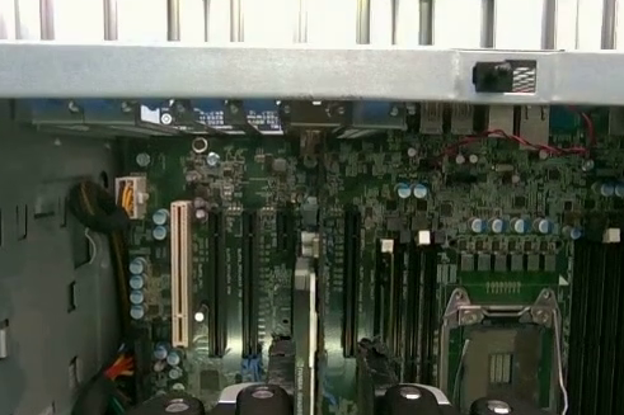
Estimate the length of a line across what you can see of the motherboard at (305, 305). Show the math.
True size ≈ 27.6 cm
Endpoints: (130, 321), (573, 281)
Apparent size = √((573 − 130)² + (321 − 281)²) = 445 px
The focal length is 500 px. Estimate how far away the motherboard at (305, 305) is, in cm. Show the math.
Depth = focal length × true size / apparent size = 500 × 27.6 / 445 = 31.0 cm
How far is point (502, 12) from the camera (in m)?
0.318
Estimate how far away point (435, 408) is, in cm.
10.1
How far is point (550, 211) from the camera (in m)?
0.307
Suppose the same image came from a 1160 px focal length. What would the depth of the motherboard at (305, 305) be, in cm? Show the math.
Depth = focal length × true size / apparent size = 1160 × 27.6 / 445 = 71.9 cm
